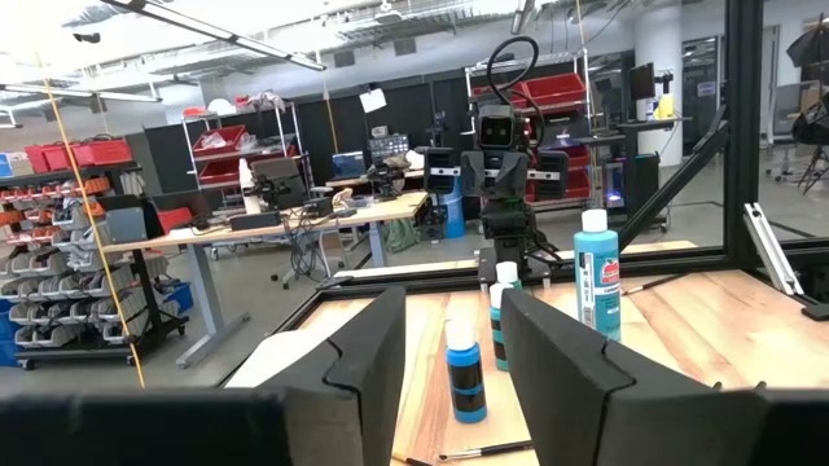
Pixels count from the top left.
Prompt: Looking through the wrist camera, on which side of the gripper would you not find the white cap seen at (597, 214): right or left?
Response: Left

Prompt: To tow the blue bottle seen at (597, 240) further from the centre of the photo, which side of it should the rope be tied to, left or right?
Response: Right

